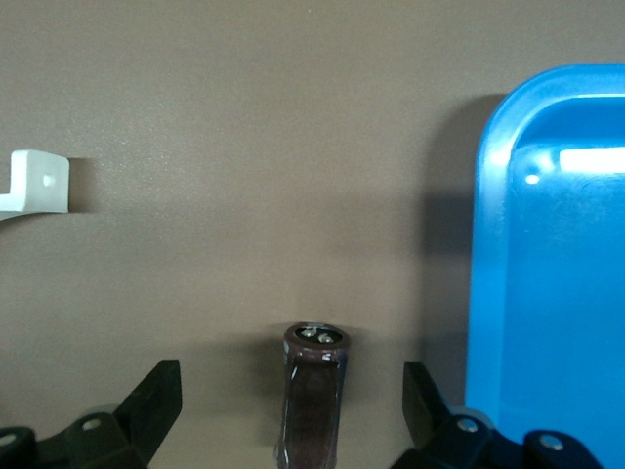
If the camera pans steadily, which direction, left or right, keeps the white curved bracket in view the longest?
left

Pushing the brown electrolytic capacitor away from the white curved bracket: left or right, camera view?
right

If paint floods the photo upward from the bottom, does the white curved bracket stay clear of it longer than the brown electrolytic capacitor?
yes

